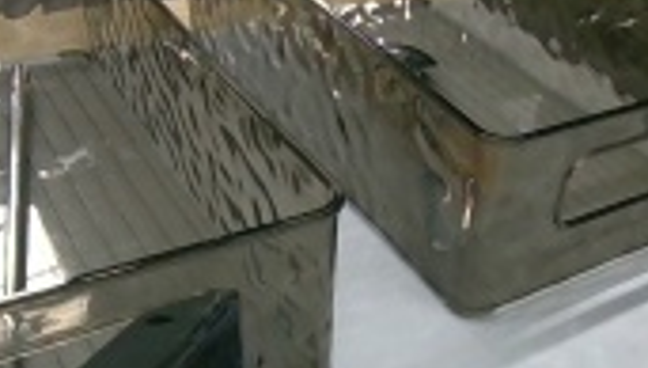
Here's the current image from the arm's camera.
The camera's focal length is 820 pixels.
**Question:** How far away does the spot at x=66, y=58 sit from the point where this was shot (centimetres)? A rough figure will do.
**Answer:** About 44 centimetres from the camera.

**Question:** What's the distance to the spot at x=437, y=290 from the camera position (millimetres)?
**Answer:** Roughly 299 millimetres.

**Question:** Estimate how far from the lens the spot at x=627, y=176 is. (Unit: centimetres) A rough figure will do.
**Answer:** The camera is 37 centimetres from the spot at x=627, y=176.

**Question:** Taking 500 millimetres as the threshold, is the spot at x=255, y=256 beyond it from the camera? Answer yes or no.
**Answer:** no

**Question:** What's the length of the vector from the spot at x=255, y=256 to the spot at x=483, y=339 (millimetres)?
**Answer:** Roughly 108 millimetres.

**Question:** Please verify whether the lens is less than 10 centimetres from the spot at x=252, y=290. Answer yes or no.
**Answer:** no

